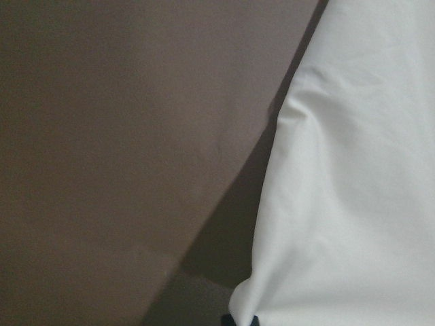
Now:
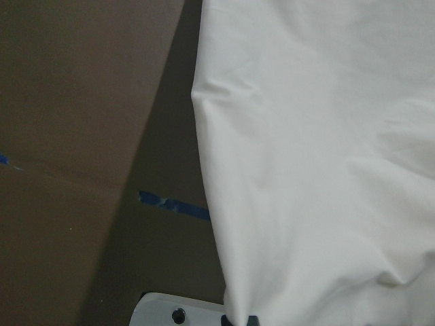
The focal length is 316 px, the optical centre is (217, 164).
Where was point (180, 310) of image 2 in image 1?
out of view
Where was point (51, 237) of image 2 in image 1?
out of view
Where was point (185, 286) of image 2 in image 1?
out of view
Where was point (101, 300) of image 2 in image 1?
out of view
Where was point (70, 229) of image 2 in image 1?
out of view
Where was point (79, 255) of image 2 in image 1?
out of view
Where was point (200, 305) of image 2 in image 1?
out of view
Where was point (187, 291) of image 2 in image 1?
out of view
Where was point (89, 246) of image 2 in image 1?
out of view
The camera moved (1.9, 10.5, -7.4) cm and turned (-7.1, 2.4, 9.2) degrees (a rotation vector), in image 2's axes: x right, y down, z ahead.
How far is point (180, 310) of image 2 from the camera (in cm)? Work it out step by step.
In image 1: out of view, so can't triangulate
Depth ≈ 28.9 cm
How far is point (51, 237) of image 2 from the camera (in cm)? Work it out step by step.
In image 1: out of view, so can't triangulate
Depth ≈ 26.9 cm
